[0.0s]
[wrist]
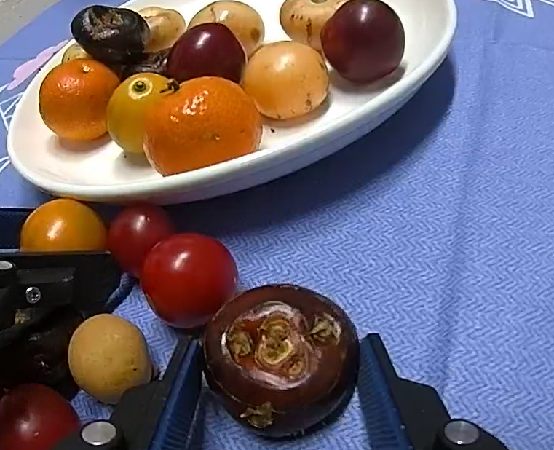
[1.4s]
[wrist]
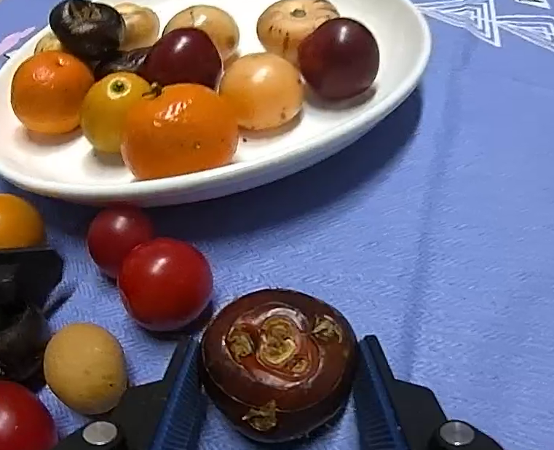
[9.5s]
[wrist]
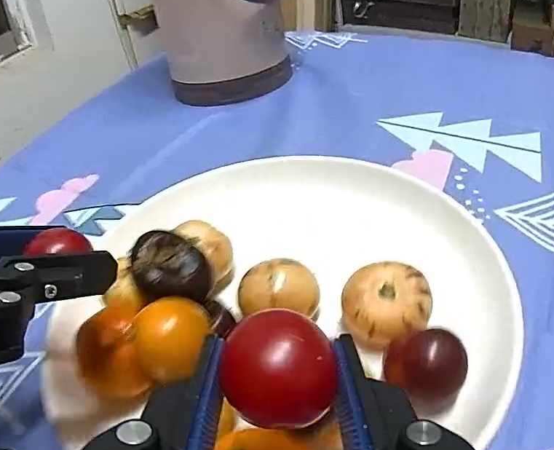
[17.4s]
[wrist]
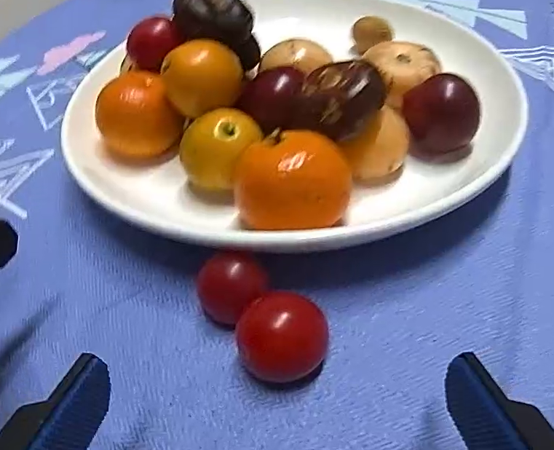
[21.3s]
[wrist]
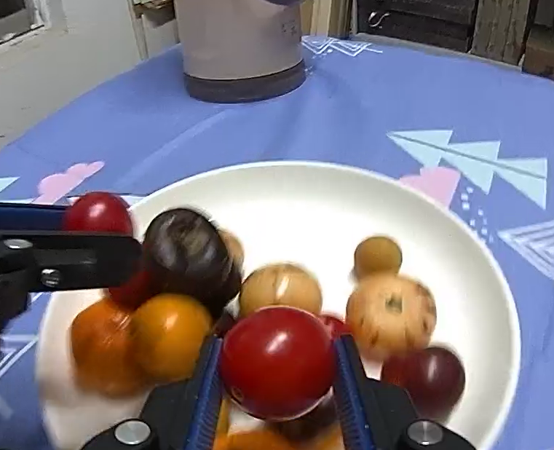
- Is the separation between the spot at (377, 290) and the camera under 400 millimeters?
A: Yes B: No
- A
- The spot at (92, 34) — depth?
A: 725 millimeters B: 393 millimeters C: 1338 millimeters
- C
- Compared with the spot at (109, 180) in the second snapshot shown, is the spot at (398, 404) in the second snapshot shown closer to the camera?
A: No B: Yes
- B
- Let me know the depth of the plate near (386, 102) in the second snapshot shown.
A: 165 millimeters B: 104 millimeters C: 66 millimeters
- A
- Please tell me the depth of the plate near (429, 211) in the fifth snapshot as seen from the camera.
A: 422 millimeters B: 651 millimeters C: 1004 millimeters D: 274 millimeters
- D
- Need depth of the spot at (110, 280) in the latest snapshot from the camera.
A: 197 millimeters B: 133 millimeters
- B
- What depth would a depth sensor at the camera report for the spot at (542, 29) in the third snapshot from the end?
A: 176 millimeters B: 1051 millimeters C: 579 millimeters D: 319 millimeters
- B
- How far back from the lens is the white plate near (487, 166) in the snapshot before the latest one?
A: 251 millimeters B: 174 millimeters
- B
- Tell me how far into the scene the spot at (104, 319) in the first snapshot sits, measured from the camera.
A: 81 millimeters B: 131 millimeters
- B
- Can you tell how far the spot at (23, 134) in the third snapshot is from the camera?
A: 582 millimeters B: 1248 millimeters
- B
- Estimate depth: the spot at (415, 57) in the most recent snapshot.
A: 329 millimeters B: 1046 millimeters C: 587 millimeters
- C
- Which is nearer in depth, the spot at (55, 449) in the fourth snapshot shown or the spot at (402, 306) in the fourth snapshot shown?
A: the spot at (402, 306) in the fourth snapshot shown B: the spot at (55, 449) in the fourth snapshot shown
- B
